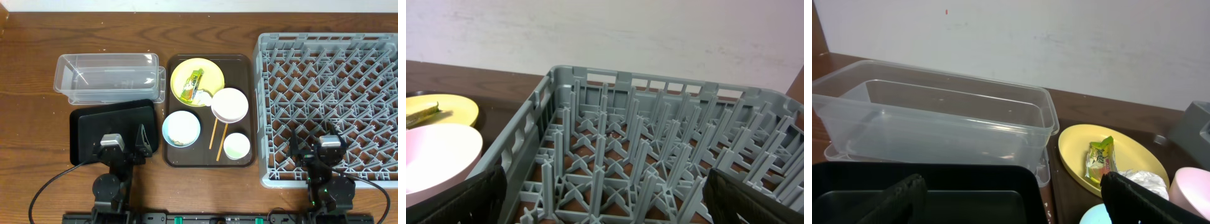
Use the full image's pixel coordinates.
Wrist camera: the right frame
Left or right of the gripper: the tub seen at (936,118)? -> left
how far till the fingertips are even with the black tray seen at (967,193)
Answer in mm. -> 123
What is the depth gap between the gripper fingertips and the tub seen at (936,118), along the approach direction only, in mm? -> 142
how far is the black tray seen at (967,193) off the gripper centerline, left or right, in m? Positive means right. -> -0.059
